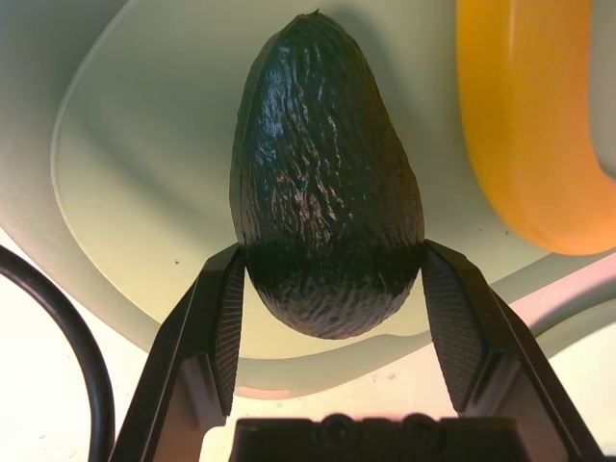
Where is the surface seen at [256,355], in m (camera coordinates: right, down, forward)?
(-0.024, 0.066, 0.200)

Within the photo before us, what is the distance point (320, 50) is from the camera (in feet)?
0.297

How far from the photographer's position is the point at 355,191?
9.5 cm

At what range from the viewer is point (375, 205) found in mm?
98

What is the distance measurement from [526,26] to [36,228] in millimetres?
186

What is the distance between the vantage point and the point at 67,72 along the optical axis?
0.124 metres

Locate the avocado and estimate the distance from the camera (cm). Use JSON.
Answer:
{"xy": [326, 184], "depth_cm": 9.4}

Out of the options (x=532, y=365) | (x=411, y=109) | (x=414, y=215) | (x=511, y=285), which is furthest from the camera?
(x=511, y=285)

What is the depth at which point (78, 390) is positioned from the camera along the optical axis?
0.663ft

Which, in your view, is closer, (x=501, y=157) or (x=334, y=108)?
(x=334, y=108)

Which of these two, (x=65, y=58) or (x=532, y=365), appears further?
(x=65, y=58)

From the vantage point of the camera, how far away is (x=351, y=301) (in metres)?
0.106

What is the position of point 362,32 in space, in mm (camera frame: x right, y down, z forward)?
(20, -67, 126)

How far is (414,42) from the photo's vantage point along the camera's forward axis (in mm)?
130

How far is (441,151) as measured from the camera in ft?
0.498

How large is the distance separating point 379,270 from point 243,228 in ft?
0.129

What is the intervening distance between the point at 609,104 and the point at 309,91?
13.7 centimetres

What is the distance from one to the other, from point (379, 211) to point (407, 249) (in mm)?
16
